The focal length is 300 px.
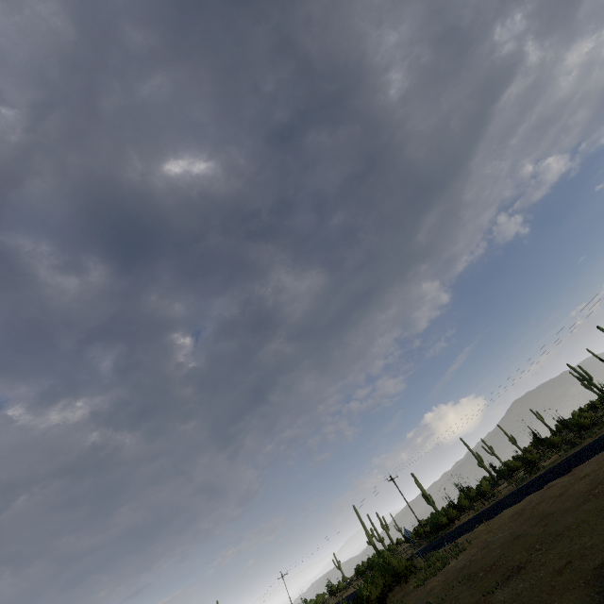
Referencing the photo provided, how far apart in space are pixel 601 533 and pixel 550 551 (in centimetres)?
234

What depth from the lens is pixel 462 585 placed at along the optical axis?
14.2 meters

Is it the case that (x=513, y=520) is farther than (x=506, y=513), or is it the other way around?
(x=506, y=513)

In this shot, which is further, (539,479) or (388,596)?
(539,479)

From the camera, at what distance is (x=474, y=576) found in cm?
1435

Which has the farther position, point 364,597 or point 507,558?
point 364,597

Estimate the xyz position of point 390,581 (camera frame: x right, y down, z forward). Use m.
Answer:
(6.42, 20.37, 21.98)

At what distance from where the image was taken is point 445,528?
38.5 meters

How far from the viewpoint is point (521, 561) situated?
39.3ft

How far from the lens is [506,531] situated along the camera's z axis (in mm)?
17234

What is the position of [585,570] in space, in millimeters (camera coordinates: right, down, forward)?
(7865, 7446, 8375)

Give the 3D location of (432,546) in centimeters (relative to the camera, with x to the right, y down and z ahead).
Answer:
(1323, 2478, 3056)

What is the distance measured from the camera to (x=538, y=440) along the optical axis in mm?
56375

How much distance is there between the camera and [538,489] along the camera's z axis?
21016mm

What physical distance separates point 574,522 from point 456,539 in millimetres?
17063

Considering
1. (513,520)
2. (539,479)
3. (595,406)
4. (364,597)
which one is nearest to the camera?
(513,520)

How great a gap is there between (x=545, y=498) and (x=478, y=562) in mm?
6013

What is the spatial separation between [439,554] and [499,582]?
1230cm

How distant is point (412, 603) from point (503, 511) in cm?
1035

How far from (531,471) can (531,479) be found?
7.65 ft

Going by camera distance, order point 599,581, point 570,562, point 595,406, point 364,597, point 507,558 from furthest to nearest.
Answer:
point 595,406 → point 364,597 → point 507,558 → point 570,562 → point 599,581

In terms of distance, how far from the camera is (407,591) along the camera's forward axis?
20.1 meters

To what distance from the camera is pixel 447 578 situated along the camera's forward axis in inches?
666
